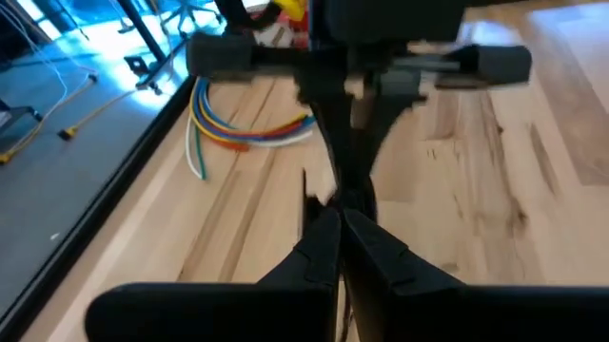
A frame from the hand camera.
The real-world distance between the surface at (204, 37) and the surface at (102, 150) is approximately 2.407 meters.
The distance from the camera to the surface at (10, 141) comes out to 2.520 meters.
Of the surface at (541, 237) and the surface at (320, 222), the more distant from the viewpoint is the surface at (541, 237).
The estimated depth of the surface at (204, 37) from the camera is 0.151 meters.
From the camera's viewpoint, the farther of the surface at (432, 79) and the surface at (102, 150) is the surface at (102, 150).
